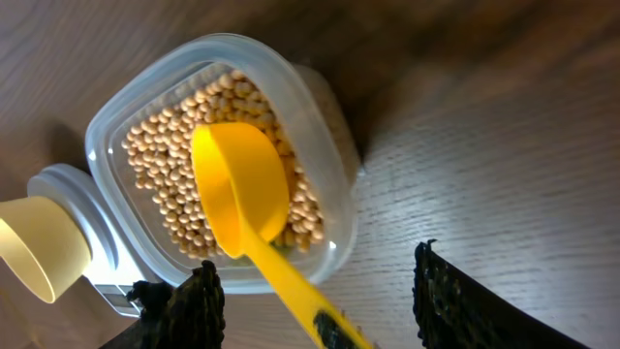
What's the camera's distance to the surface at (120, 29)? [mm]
238 mm.

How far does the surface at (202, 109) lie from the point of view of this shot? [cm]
17.0 cm.

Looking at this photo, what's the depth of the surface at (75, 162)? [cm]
36.0 cm.

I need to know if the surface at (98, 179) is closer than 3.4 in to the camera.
No.

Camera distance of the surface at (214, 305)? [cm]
9.4 cm.

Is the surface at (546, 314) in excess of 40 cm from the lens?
No.

